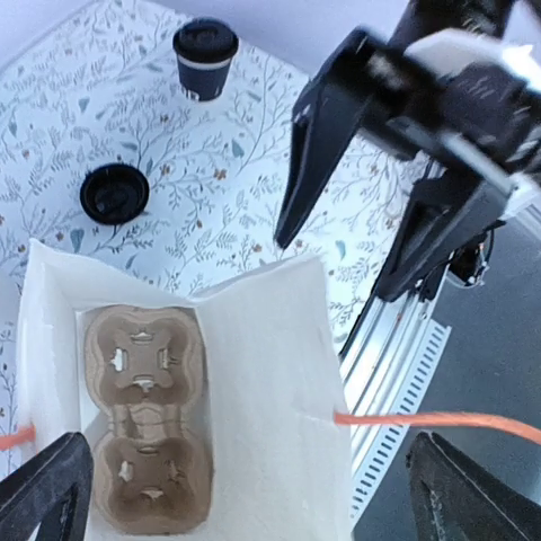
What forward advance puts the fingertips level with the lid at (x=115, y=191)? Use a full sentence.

Along the tool axis, the lid at (x=115, y=191) sits beyond the tool tip by 41.0 centimeters.

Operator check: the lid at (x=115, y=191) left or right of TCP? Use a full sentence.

To grasp the lid at (x=115, y=191), the jaws have to slide left.

